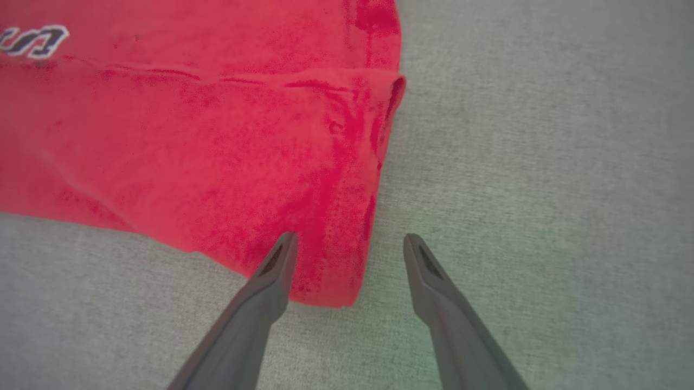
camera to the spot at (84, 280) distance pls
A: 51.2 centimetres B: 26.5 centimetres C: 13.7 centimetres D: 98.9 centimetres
C: 13.7 centimetres
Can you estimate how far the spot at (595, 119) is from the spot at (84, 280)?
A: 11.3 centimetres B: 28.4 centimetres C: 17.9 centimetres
B: 28.4 centimetres
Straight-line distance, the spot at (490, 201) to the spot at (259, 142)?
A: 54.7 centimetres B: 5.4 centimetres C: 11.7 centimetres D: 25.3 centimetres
C: 11.7 centimetres
